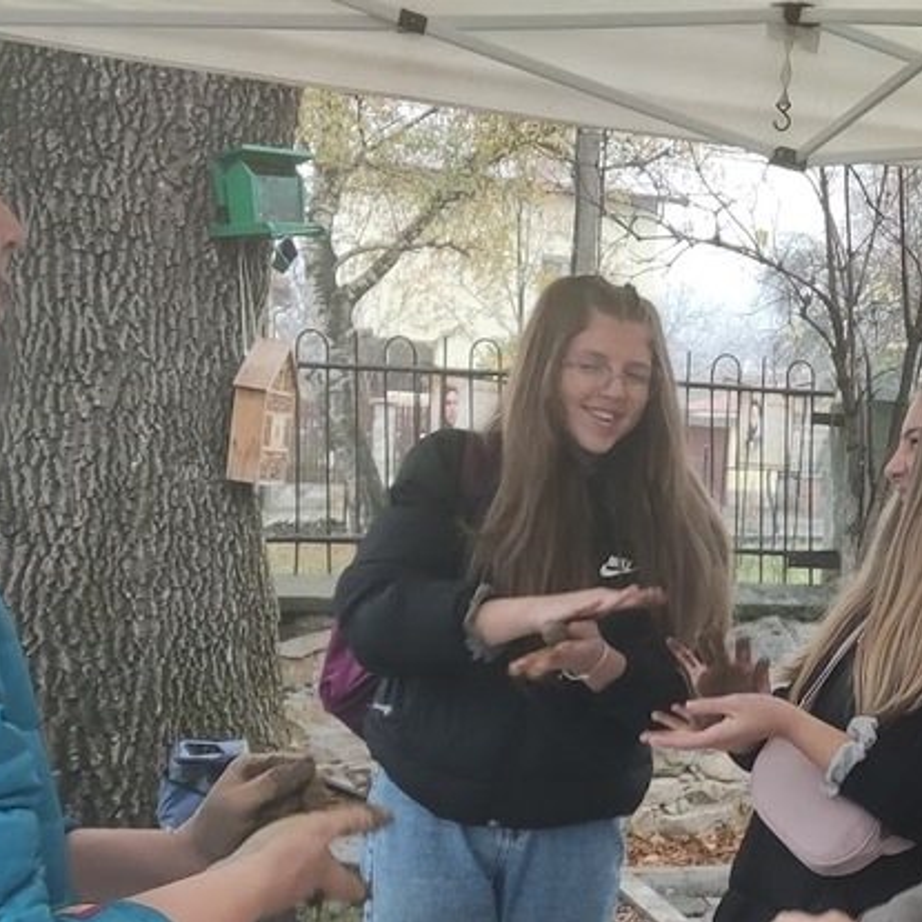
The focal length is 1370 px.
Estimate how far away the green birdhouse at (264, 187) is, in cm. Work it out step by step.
Edge pixels: (210, 228), (318, 228)
True size ≈ 30.3 cm
Size in the image = 318 - 210 = 108 px
Distance from the camera = focal length * true size / size in the image = 1370 * 30.3 / 108 = 384.4 cm
